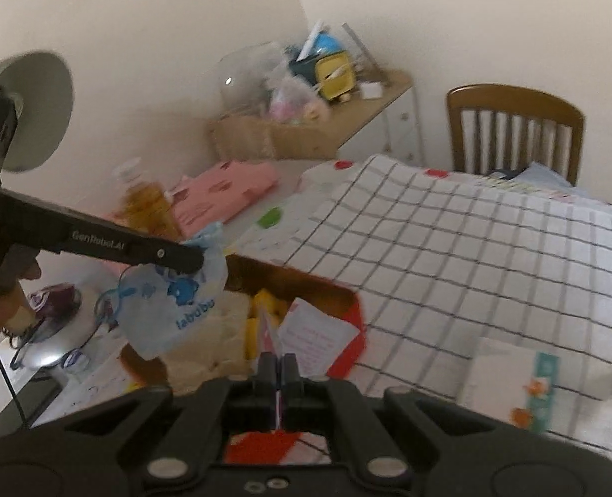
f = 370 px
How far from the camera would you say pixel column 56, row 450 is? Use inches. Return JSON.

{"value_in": 1.9}

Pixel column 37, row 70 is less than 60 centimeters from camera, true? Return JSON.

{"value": true}

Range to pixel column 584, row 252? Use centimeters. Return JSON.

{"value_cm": 38.6}

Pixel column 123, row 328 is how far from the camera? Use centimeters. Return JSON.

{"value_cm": 25.0}

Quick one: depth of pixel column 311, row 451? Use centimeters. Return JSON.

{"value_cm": 28.1}

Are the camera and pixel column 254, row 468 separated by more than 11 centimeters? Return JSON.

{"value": false}

